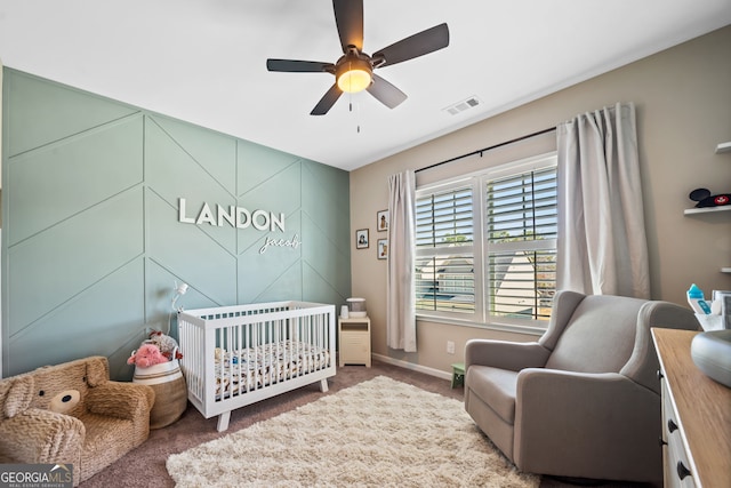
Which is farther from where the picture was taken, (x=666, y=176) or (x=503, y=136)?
(x=503, y=136)

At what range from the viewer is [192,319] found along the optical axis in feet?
7.32

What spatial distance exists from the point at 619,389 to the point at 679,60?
2011mm

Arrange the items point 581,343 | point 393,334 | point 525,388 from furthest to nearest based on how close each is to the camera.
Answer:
point 393,334
point 581,343
point 525,388

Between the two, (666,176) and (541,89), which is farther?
(541,89)

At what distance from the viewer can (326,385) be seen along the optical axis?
273 centimetres

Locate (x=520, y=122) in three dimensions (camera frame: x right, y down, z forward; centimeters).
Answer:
(132, -103, 258)

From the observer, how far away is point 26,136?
2064 millimetres

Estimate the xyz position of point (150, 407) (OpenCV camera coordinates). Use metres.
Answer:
(-1.43, 1.09, 2.02)

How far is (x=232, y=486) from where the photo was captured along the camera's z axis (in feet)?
5.01

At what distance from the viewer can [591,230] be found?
207cm

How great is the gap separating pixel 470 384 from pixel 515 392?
42 cm

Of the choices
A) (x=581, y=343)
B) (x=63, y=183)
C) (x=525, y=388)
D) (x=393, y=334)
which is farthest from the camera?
(x=393, y=334)

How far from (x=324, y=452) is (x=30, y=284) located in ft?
7.36

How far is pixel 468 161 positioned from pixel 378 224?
1302mm

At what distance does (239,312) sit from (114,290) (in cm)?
99

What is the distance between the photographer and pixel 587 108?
7.26ft

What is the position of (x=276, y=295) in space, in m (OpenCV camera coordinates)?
(-0.99, 0.57, 3.38)

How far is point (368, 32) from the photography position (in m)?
1.77

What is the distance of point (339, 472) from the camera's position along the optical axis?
64.0 inches

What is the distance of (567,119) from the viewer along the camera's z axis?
2.31 metres

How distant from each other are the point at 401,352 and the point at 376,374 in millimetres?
428

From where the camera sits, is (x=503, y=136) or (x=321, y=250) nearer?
(x=503, y=136)
